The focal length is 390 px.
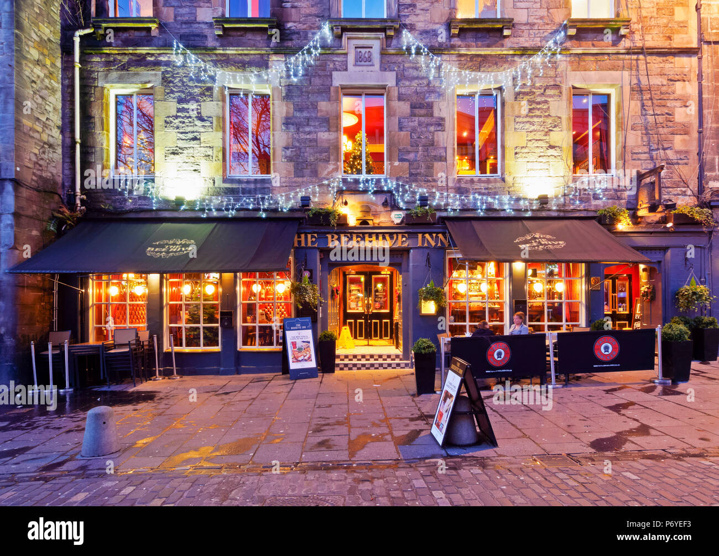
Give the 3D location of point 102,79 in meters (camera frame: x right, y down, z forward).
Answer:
(-7.08, -5.46, 10.88)

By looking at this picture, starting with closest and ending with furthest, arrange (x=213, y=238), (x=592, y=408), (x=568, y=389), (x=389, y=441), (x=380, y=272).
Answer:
1. (x=389, y=441)
2. (x=592, y=408)
3. (x=568, y=389)
4. (x=213, y=238)
5. (x=380, y=272)

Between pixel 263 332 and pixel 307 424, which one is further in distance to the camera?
pixel 263 332

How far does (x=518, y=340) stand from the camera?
328 inches

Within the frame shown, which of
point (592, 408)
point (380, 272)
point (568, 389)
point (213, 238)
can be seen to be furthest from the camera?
point (380, 272)

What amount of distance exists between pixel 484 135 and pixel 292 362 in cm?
823

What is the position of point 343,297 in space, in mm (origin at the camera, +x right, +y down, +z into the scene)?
(-556, 678, 13445)

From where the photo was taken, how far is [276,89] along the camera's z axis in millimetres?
10883

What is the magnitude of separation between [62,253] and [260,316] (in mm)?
4932

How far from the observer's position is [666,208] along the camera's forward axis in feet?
35.2

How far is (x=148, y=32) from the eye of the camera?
10867 millimetres

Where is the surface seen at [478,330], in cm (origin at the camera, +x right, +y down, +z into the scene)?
(256, 112, 848)

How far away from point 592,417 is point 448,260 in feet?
17.8

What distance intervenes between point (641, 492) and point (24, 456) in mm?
8088

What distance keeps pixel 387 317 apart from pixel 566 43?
31.1 feet

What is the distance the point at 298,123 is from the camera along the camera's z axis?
10.9 m

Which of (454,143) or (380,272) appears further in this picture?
(380,272)

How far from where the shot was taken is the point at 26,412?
307 inches

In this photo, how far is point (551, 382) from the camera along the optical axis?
8961mm

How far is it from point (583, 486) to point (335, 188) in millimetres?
8671

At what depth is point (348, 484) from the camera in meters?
4.67

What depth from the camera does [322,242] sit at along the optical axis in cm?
1074

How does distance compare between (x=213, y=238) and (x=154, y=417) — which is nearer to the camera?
(x=154, y=417)
